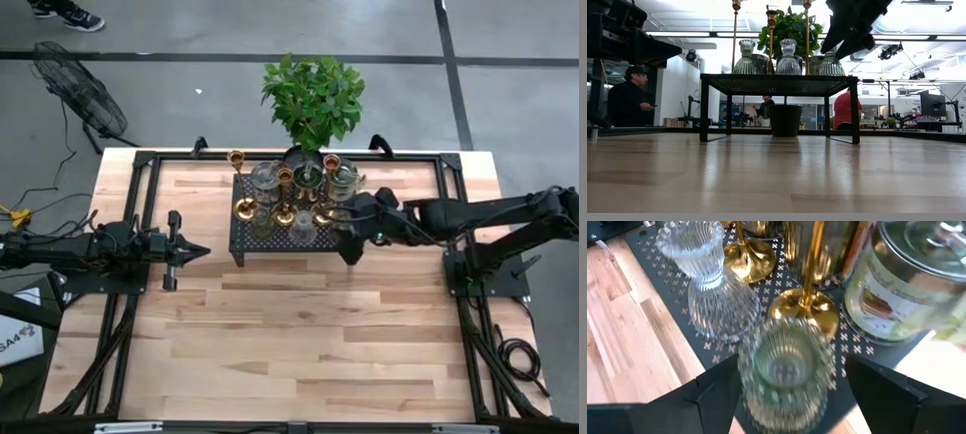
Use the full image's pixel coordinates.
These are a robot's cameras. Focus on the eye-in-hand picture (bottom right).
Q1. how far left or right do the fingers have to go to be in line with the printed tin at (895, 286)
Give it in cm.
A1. right: 6.0 cm

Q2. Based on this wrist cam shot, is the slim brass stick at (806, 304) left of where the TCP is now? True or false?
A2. false

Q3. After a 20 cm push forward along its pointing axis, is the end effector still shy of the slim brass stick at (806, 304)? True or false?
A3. false

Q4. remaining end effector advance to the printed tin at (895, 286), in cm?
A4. 2.3 cm

